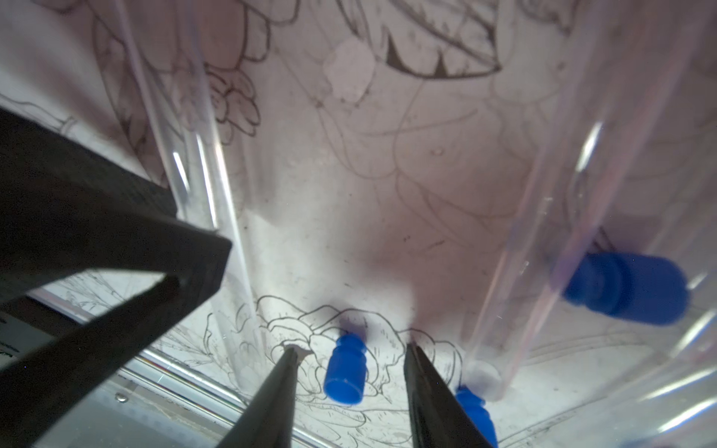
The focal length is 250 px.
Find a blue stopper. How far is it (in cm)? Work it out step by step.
Location: (344, 380)
Endpoints: (328, 365), (366, 372)
Size in pixels = √((366 - 328)² + (372 - 365)²) = 39 px
Actual size ≈ 1.4 cm
Depth = focal length × actual size / size in pixels = 250 × 1.4 / 39 = 9.0 cm
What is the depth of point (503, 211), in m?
0.066
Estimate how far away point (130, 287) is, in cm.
12.1
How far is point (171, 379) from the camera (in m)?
0.167
